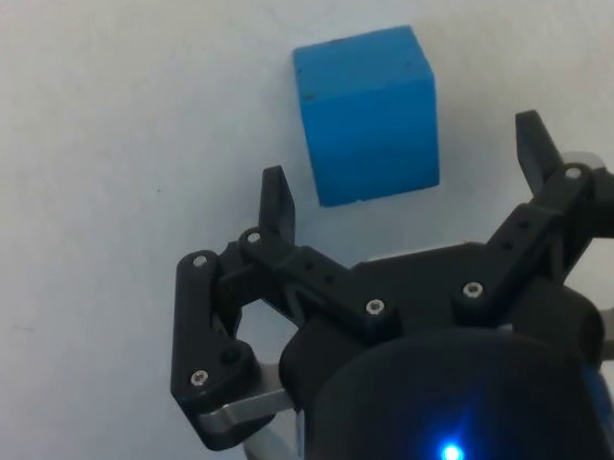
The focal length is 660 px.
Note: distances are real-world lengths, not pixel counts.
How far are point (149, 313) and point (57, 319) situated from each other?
48mm

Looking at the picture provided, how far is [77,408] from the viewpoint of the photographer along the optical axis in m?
0.392

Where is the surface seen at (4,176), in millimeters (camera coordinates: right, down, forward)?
(-134, -24, 296)

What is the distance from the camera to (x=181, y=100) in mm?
278

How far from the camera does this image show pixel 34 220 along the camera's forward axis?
310mm

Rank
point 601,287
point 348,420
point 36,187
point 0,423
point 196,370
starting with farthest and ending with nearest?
point 0,423
point 601,287
point 36,187
point 196,370
point 348,420

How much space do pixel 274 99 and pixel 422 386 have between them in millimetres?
190

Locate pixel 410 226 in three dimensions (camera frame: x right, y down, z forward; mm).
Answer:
(51, -2, 326)

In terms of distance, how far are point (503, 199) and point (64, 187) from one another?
0.675 feet

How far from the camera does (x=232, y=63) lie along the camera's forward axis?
0.270m

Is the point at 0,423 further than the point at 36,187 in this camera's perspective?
Yes

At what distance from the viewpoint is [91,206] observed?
1.007 ft

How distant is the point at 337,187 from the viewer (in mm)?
245

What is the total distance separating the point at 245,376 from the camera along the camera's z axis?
0.496ft

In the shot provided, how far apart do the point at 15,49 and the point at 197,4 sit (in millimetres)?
74

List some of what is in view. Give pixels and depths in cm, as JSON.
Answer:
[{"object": "cube", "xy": [366, 115], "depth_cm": 22.8}]

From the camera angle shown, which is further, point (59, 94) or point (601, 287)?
point (601, 287)

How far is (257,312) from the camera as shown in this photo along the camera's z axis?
1.158ft
